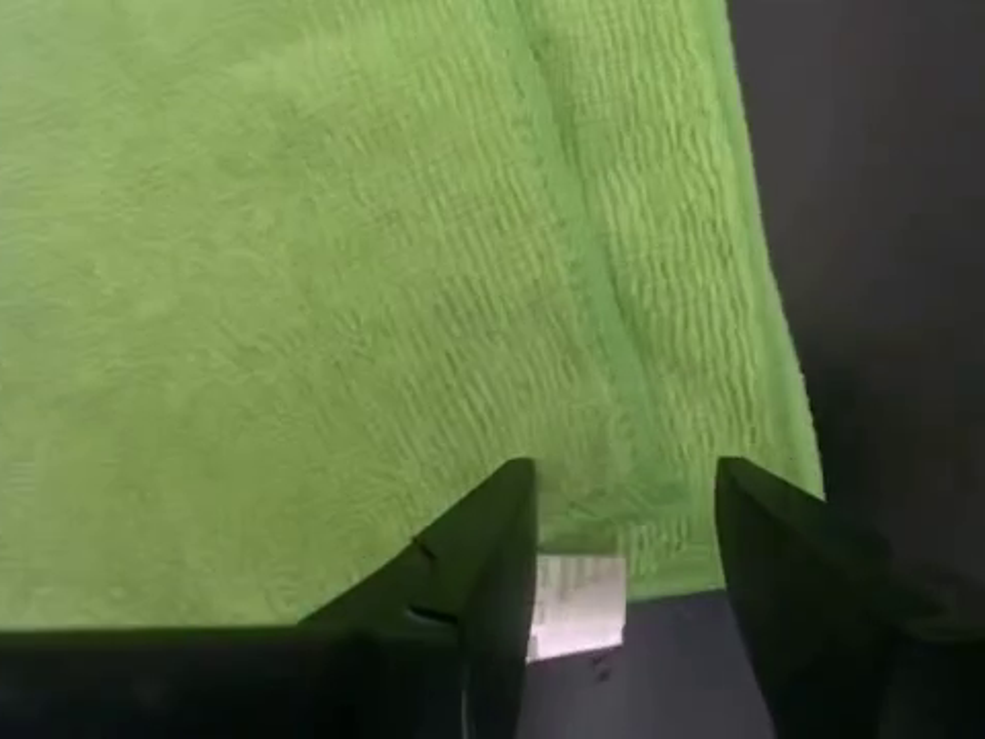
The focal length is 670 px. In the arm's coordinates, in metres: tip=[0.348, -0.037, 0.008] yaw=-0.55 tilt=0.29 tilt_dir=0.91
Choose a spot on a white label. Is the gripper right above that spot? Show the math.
White label: pixel (575, 598)
Where the gripper would land: (616, 472)
Gap right in the image ~ -0.008 m
Gap up in the image ~ -0.022 m
Image right, in the arm's axes = (cos(yaw), sin(yaw)) = (cos(-0.55), sin(-0.55)) = (0.853, -0.523)
Image up, in the arm's axes = (-sin(yaw), cos(yaw)) = (0.523, 0.853)
Move = gap right * image right + gap up * image up = -0.008 * (0.853, -0.523) + (-0.022) * (0.523, 0.853) = (-0.018, -0.015) m
New position = tip + move = (0.348, -0.037) + (-0.018, -0.015) = (0.330, -0.052) m
Distance to move = sqrt((-0.018)**2 + (-0.015)**2) = 0.023 m
Lined up (within 0.02 m)? 0.023 >= 0.02, so no
